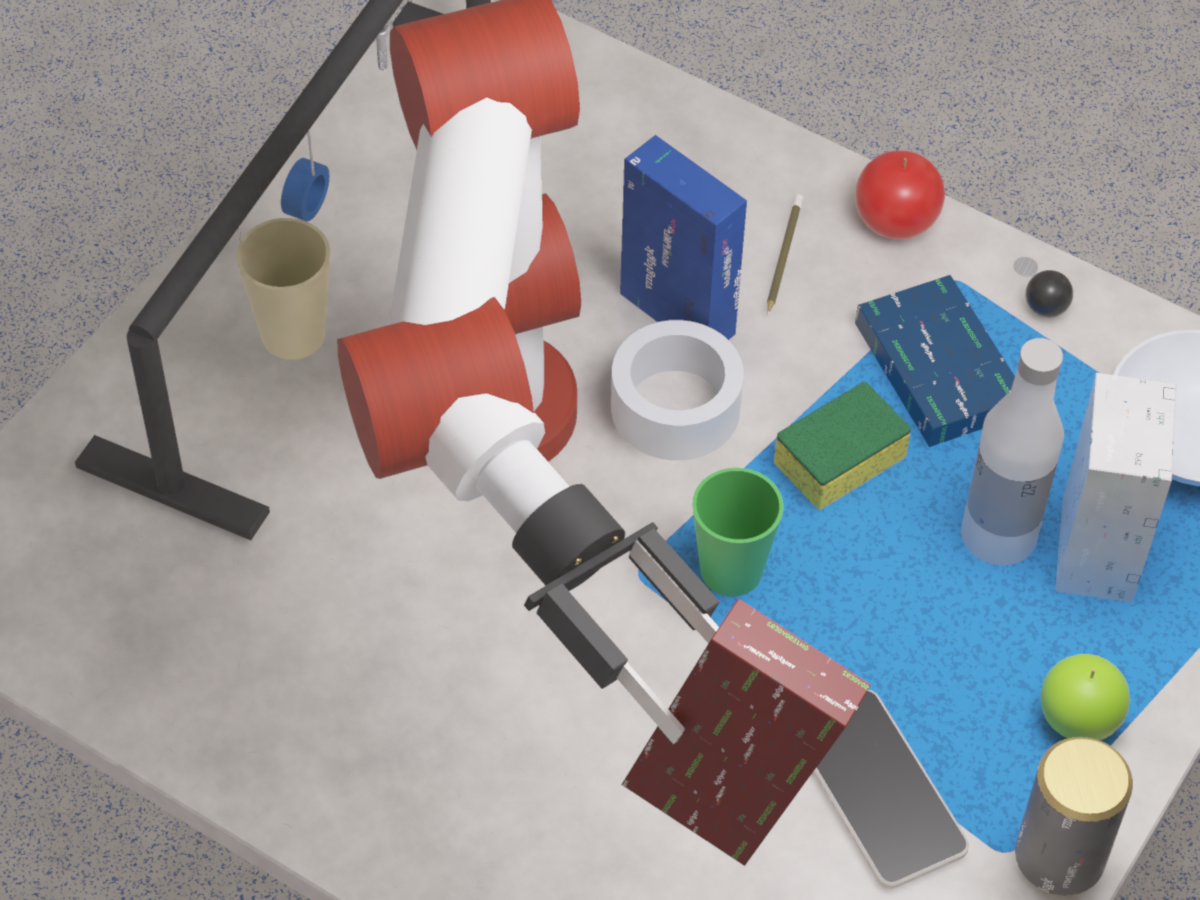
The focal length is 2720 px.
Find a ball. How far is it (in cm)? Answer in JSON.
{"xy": [1049, 293], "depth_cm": 224.0}
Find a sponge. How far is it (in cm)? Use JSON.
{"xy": [842, 445], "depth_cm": 214.2}
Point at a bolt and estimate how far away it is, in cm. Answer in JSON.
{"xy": [382, 49], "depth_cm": 220.9}
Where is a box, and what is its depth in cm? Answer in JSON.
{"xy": [680, 239], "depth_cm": 215.3}
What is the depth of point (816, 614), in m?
2.097
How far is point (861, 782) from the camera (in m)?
2.003
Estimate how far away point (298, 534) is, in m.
2.134
